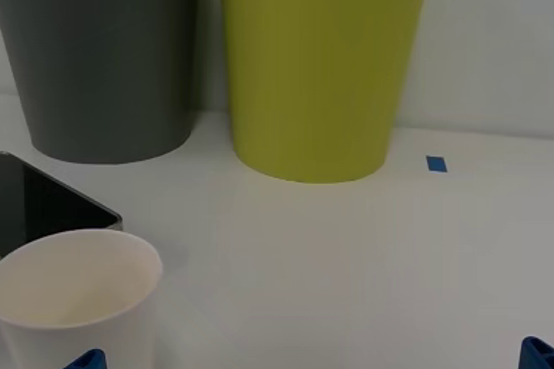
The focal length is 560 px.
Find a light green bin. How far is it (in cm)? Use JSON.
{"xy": [323, 39], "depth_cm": 44.8}
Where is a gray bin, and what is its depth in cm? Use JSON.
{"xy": [96, 23], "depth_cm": 45.0}
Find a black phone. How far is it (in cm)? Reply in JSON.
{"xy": [23, 201], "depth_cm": 37.8}
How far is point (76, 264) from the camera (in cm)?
27.3
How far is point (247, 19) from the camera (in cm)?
46.0
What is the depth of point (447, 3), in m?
0.603
